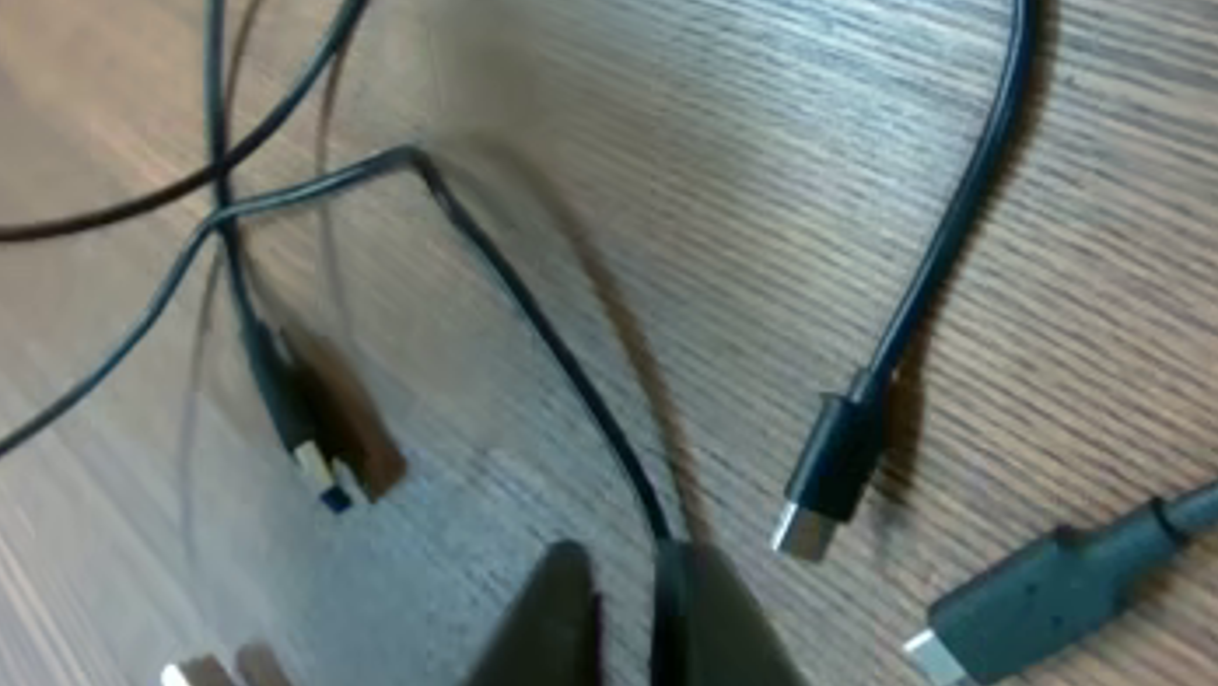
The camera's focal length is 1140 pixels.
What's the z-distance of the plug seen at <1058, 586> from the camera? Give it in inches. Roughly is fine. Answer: Approx. 5 inches.
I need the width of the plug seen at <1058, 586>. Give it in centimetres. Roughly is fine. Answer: Approx. 1 centimetre.
